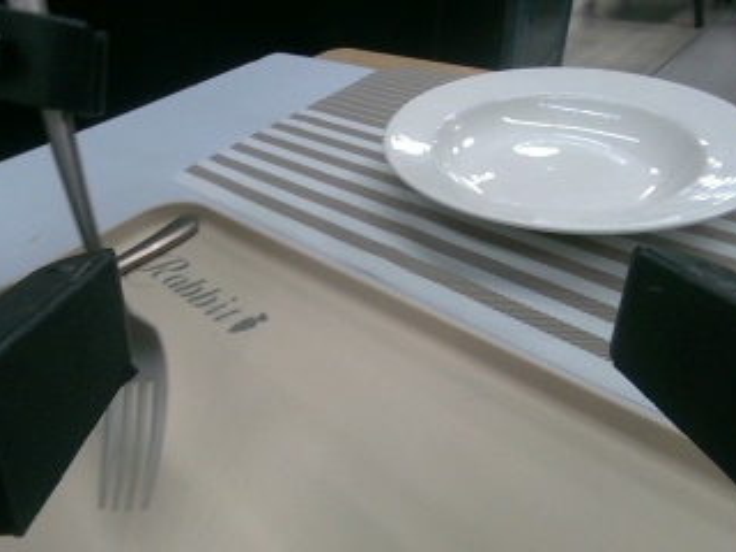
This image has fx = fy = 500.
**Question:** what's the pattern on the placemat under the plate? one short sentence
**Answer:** it has brownish-grey and white stripes.

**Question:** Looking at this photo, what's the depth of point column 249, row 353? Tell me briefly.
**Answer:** Depth: 23.0cm.

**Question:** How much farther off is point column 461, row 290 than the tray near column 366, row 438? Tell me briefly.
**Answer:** Point column 461, row 290 is 6.5cm farther back.

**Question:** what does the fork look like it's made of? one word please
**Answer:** metal

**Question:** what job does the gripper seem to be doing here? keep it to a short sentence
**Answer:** it seems to be moving cutlery onto or off a tray.

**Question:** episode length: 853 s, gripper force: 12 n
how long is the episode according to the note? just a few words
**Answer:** 853 s

